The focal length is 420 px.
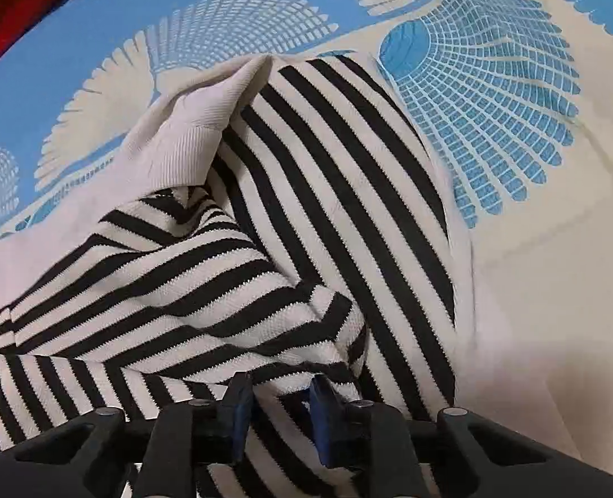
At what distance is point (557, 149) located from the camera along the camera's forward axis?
0.637ft

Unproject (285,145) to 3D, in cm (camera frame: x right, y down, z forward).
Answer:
(-1.1, -5.5, 21.9)

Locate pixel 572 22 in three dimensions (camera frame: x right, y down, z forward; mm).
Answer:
(190, -165, 224)

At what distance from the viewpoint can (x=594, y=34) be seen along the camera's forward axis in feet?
0.704

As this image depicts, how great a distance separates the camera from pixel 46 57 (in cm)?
43.1

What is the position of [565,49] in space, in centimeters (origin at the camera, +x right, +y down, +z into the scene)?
(17.0, -13.4, 21.6)

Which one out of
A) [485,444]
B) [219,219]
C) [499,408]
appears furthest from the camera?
[219,219]

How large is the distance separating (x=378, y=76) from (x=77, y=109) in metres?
0.285

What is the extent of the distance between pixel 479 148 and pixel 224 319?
0.157 m

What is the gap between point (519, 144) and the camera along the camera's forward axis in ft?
0.665

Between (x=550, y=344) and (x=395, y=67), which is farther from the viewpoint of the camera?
(x=395, y=67)

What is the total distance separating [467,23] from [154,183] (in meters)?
0.228

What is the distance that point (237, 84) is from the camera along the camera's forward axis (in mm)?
219

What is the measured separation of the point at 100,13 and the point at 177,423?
53.9 cm

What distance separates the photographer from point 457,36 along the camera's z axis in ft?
0.798

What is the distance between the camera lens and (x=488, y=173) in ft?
0.664

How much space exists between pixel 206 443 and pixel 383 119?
178mm

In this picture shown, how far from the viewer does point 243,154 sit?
227mm

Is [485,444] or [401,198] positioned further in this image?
[401,198]

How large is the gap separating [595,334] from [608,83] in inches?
6.27

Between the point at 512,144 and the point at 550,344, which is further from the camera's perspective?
the point at 512,144

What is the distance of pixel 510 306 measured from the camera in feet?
0.565

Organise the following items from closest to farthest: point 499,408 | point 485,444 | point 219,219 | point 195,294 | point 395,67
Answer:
point 485,444
point 499,408
point 195,294
point 219,219
point 395,67
